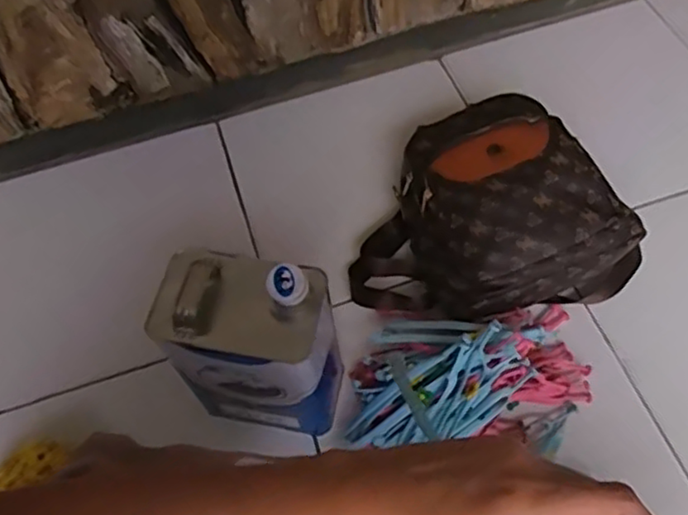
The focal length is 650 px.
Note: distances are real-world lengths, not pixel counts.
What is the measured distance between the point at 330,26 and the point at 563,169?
44.4 centimetres

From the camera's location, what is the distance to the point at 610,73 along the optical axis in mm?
1132

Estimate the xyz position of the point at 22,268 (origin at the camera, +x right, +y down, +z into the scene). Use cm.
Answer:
(-47.4, 1.6, 96.3)

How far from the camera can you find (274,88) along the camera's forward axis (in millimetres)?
1049

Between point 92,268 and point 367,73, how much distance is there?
0.530 m

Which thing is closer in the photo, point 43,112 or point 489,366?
point 489,366

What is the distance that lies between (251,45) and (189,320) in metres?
0.531

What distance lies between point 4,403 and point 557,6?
1.041m

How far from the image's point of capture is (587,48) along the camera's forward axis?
3.674ft

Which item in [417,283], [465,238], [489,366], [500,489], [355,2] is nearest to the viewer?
[500,489]

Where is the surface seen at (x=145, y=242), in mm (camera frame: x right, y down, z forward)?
(-294, -22, 964)

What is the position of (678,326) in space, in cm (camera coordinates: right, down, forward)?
(46.1, 9.5, 89.9)

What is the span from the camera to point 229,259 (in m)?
0.667

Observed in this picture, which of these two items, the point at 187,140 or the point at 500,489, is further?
the point at 187,140

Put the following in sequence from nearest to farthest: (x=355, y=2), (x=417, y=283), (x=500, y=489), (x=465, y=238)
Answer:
(x=500, y=489)
(x=465, y=238)
(x=417, y=283)
(x=355, y=2)

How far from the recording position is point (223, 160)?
1.007m

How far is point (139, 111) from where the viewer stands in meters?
1.006

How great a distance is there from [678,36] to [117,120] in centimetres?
96.4

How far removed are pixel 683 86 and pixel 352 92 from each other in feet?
1.940

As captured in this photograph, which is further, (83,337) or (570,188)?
(83,337)

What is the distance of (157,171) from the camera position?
1.017 meters

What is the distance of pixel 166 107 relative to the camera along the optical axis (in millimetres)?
1014

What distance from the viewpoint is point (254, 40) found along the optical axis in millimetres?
987
